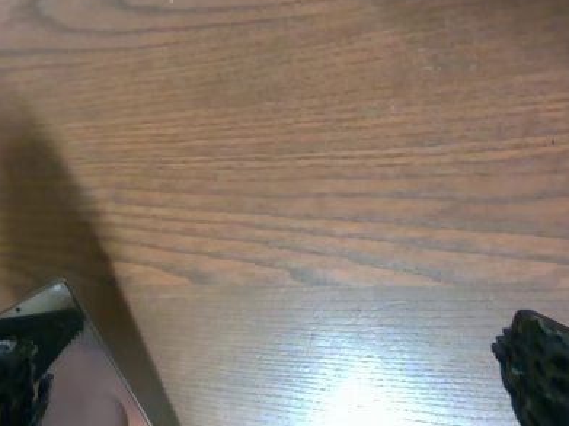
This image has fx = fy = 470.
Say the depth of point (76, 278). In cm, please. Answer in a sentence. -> From where the picture was taken, point (76, 278) is about 40.0cm away.
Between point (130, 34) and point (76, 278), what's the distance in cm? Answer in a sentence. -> Taking depth into account, point (130, 34) and point (76, 278) are 21.4cm apart.
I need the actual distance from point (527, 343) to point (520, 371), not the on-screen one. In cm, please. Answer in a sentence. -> The 3D distance between point (527, 343) and point (520, 371) comes to 0.5cm.
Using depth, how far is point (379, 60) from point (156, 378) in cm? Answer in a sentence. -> Measured in 3D, the distance from point (379, 60) to point (156, 378) is 29.5cm.
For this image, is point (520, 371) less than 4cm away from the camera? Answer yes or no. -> No.
